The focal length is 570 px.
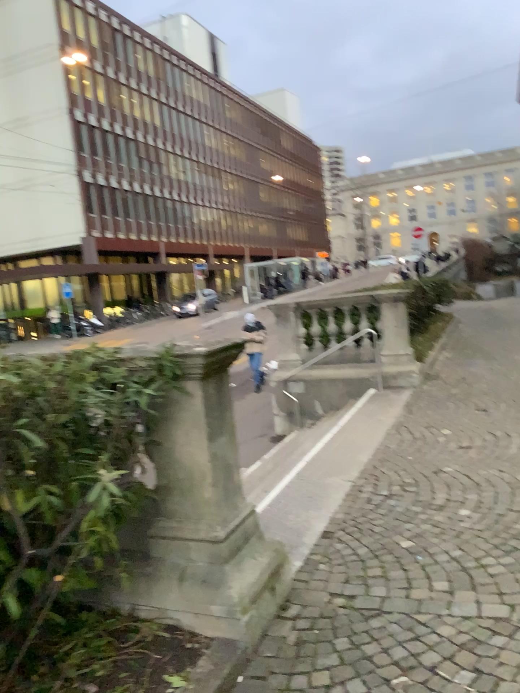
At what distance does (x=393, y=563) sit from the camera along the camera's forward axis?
335cm

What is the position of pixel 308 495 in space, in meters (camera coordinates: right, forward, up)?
(0.39, 4.48, -1.22)

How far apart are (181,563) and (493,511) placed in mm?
2281

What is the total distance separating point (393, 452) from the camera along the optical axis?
16.3 feet

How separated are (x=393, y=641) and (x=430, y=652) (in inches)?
7.1

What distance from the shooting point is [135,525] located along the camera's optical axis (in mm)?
2836

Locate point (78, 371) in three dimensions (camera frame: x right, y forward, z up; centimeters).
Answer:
(-82, 261, -15)

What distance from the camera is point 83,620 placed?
277cm

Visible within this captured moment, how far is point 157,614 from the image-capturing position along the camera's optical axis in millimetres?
2791

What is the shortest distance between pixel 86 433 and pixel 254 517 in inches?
47.5

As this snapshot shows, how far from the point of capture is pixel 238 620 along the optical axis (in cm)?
279

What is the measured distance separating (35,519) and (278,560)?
1374 mm

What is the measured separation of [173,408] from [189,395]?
0.10 m

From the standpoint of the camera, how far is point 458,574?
3.17 meters

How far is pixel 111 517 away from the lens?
2619 mm

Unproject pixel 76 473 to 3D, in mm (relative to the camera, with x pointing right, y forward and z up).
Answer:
(-730, 2287, -538)

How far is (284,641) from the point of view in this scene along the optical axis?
2721 mm
